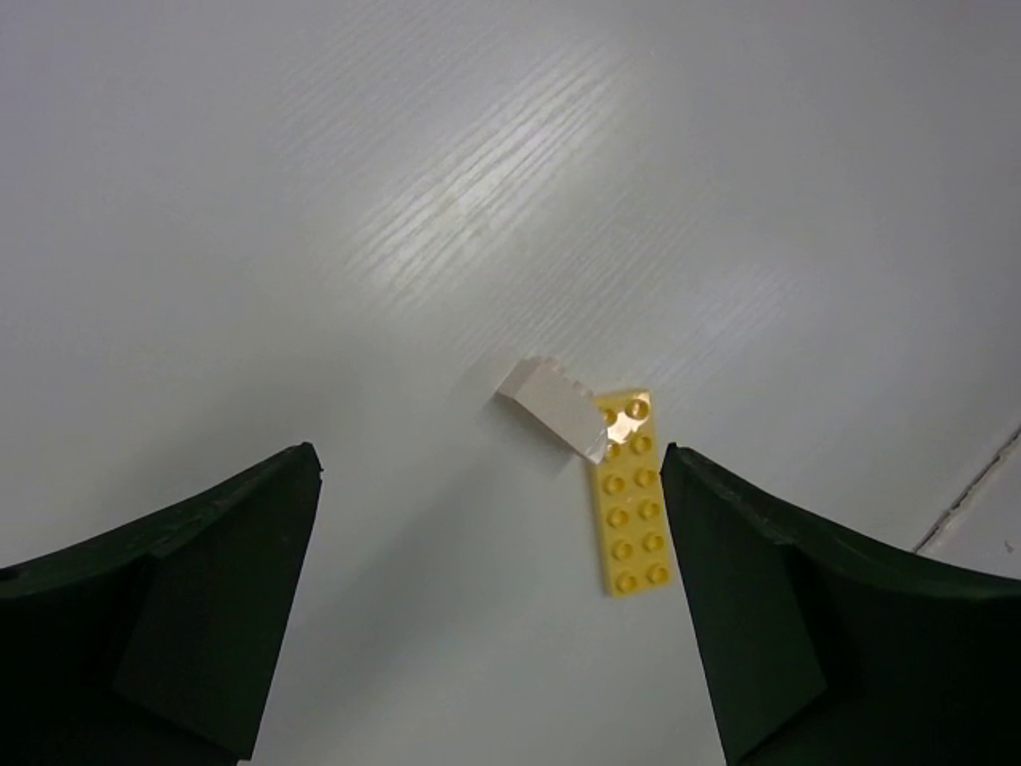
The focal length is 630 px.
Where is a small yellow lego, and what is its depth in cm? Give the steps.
Location: (626, 479)
Endpoints: (614, 393), (641, 591)
Apparent size = √((641 − 614)² + (591 − 393)²) = 200 px
Physical size ≈ 9.5 cm
Depth = focal length × physical size / apparent size = 630 × 9.5 / 200 = 29.9 cm
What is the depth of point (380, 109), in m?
0.257
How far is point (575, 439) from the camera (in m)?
0.259
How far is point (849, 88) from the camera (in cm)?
31.1
